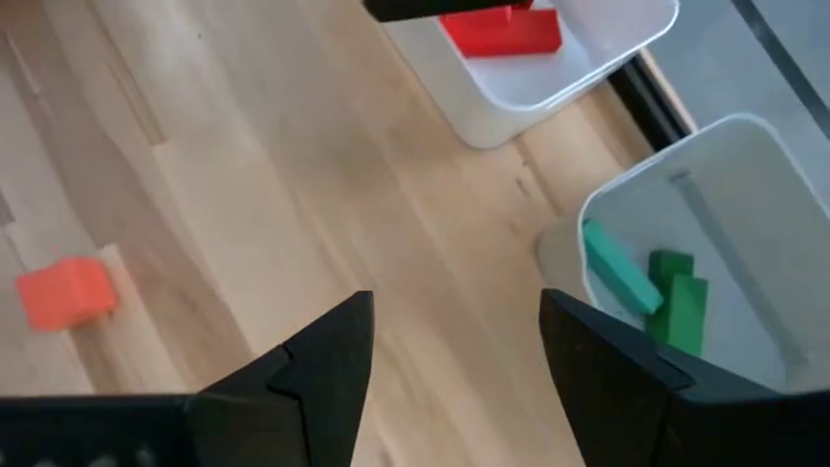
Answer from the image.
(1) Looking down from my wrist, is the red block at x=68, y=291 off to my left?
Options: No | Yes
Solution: Yes
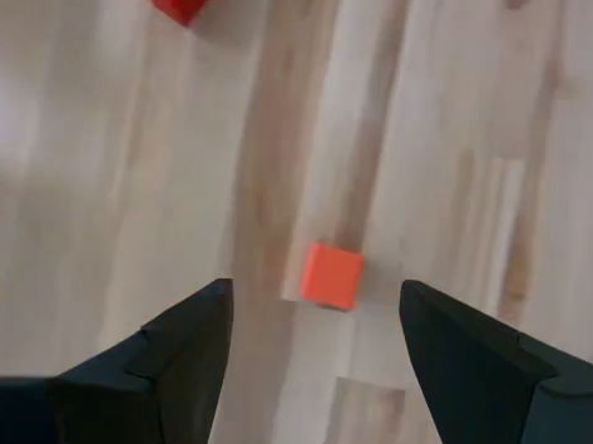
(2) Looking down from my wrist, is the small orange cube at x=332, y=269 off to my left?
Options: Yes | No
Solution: No
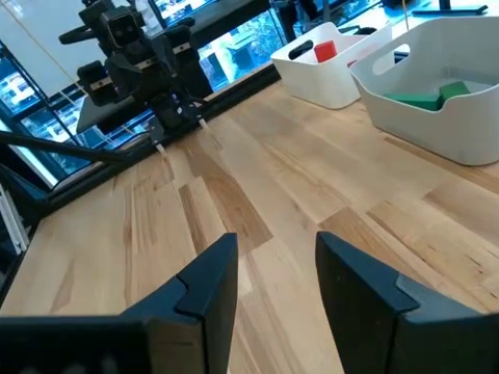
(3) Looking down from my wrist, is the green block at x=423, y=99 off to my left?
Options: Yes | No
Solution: No
